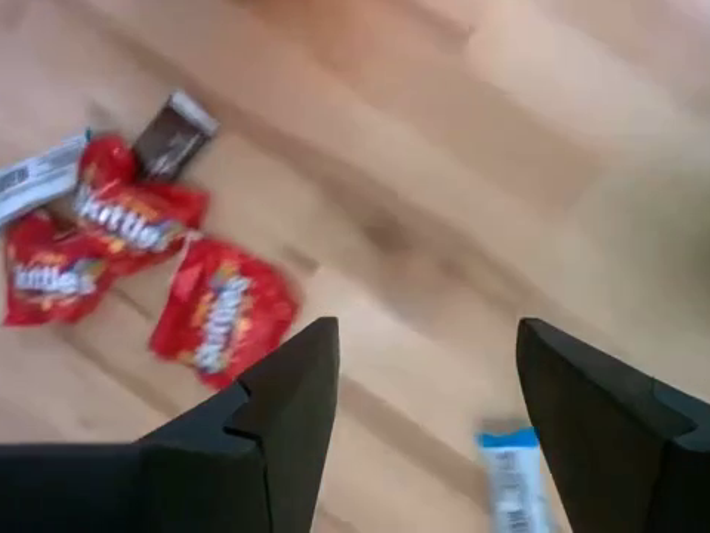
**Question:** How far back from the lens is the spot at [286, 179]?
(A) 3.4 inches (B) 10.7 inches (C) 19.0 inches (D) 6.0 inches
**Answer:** B

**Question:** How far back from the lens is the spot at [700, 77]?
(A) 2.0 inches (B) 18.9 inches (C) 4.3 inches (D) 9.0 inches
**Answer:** D

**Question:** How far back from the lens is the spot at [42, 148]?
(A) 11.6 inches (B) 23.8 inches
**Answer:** A

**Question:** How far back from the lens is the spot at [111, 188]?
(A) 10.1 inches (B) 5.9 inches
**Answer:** A

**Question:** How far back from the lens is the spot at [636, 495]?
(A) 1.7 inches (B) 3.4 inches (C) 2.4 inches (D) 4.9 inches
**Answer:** C

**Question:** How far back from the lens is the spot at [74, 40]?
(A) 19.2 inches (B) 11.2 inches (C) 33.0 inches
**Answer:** B

